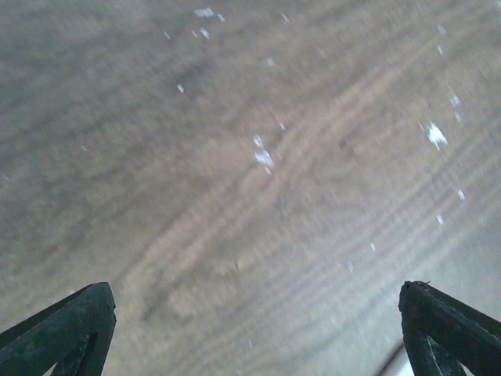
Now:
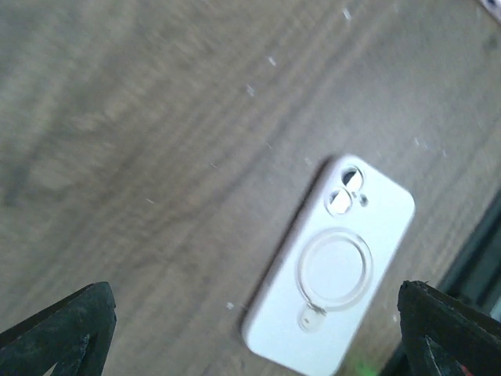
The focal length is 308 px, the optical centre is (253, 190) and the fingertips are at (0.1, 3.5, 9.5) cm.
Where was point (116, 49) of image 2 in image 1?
[257, 216]
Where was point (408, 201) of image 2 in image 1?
out of view
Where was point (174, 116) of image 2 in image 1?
[287, 276]
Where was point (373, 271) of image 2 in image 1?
out of view
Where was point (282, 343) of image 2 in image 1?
out of view
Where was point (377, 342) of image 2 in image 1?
out of view
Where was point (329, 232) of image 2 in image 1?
out of view
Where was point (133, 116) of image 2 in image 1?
[256, 270]
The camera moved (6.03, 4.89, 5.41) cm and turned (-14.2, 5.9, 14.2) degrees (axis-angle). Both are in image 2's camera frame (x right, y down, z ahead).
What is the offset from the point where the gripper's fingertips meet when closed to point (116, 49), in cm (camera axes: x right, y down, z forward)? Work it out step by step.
In image 1: (257, 216)
Lens distortion: small
Without the rotation = (257, 216) rotated by (14.2, -5.9, -14.2) degrees = (222, 142)
Parallax in x = 222 - 116 = 106 px
Pixels from centre = 222 - 253 = -31 px
Depth = (focal length * move right - pixels from centre * move ahead) / parallax = (308 * 6.03 - (-31) * 5.41) / 106 = (1857.24 - (-167.71)) / 106 = 2024.95 / 106 = 19.1 cm
Right of the camera: about -8.7 cm
Down from the camera: about -8.9 cm
From the fingertips = (right, down, depth) - fingertips = (-8.7, -8.9, 19.1) - (0.1, 3.5, 9.5) = (-8.8, -12.4, 9.6) cm
Would the fingertips close on that exact spot? no
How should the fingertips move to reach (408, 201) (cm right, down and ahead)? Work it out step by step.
In image 1: out of view, so can't triangulate
Estimated depth: about 22.8 cm
Right of the camera = (x - centre x) * depth / focal length = (408 - 253) * 22.8 / 308 = 11.5 cm
Down from the camera = (y - centre y) * depth / focal length = (201 - 190) * 22.8 / 308 = 0.8 cm
From the fingertips = (right, down, depth) - fingertips = (11.5, 0.8, 22.8) - (0.1, 3.5, 9.5) = (11.4, -2.7, 13.3) cm
Would the fingertips close on that exact spot? no
